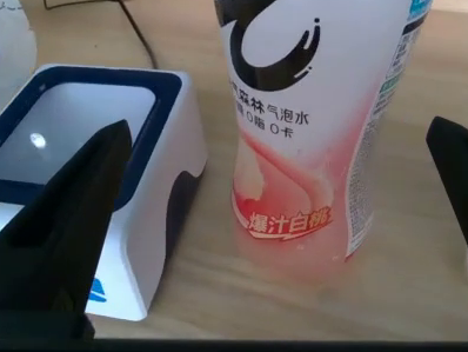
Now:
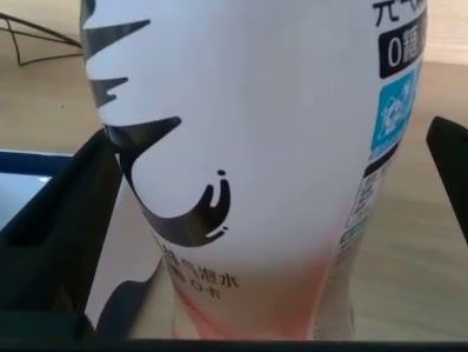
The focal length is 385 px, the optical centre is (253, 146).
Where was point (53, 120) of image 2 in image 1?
[88, 58]
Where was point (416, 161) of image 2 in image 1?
[422, 94]
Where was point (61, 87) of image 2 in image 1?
[91, 29]
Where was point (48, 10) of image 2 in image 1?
out of view
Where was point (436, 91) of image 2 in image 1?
[444, 37]
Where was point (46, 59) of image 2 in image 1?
[71, 4]
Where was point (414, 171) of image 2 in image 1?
[420, 102]
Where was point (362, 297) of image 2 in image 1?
[375, 195]
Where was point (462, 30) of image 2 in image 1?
out of view
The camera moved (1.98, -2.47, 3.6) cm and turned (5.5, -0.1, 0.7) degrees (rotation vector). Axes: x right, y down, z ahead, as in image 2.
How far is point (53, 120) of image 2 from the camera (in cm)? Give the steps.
In image 1: (88, 58)
Lens distortion: small
Without the rotation = (88, 58) rotated by (-5.5, 0.1, -0.7) degrees = (91, 98)
Disparity in x = 91 − 53 = 38 px
Pixels from centre = 91 − 253 = -162 px
Depth = (focal length × move right − pixels from centre × move ahead) / disparity = (385 × 1.98 − (-162) × 3.6) / 38 = (762.3 − (-583.2)) / 38 = 1345.5 / 38 = 35.4 cm
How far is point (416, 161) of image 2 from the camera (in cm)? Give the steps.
In image 1: (422, 94)
Lens distortion: small
Without the rotation = (422, 94) rotated by (-5.5, 0.1, -0.7) degrees = (421, 129)
Disparity in y = 129 − 161 = -32 px
Pixels from centre = 129 − 146 = -17 px
Depth = (focal length × move down − pixels from centre × move ahead) / disparity = (385 × (-2.47) − (-17) × 3.6) / (-32) = (-950.95 − (-61.2)) / (-32) = -889.75 / (-32) = 27.8 cm
